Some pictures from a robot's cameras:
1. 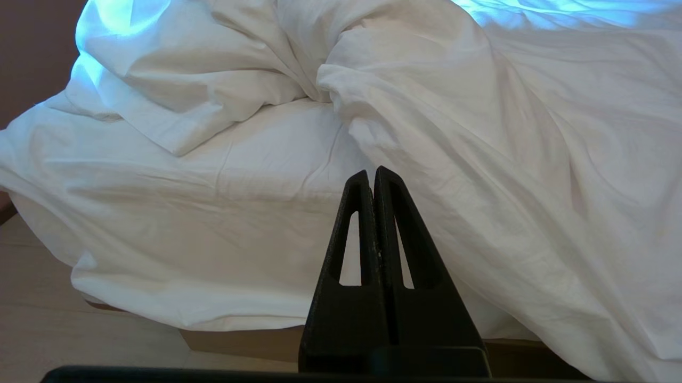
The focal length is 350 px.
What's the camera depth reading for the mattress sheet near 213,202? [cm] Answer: 43.2 cm.
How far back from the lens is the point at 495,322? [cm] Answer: 44.1 cm.
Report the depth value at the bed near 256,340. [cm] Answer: 70.5 cm.
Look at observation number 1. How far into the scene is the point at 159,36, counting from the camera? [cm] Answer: 43.9 cm.
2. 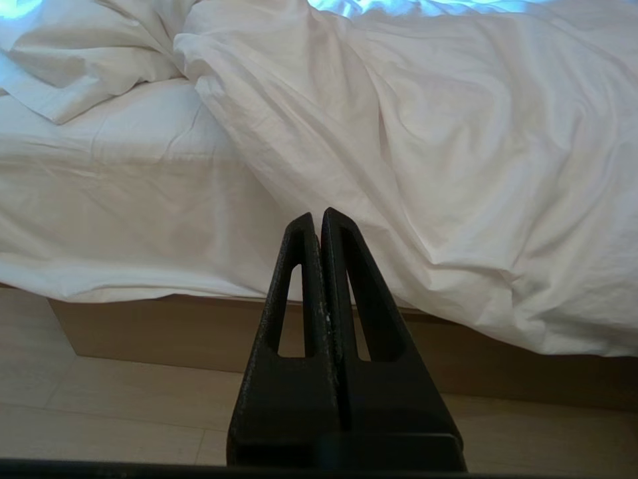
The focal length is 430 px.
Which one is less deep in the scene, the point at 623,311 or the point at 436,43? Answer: The point at 623,311.
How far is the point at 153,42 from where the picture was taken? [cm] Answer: 58.2 cm.
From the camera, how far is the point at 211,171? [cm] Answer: 54.9 cm.
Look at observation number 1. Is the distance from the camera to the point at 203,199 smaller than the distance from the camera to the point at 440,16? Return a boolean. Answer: False
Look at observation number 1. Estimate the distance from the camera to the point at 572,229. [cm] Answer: 26.9 cm.
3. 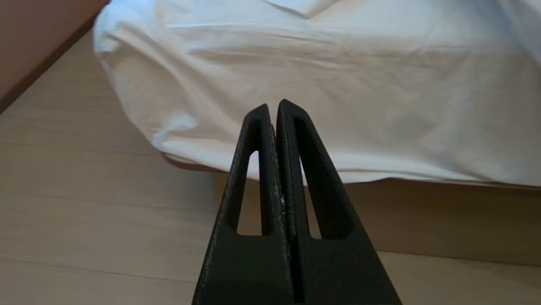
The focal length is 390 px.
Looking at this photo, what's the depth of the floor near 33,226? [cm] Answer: 95.2 cm.
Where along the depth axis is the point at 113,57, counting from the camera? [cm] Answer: 62.1 cm.
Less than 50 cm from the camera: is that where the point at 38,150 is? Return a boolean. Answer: False
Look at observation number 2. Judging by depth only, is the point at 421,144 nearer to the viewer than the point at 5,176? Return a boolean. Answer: True
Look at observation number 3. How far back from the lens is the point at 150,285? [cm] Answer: 85.3 cm.
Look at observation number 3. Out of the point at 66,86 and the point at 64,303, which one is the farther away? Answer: The point at 66,86.
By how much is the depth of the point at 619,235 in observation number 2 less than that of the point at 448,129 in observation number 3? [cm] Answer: 16.2 cm.
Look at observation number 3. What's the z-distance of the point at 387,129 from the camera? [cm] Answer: 63.5 cm.
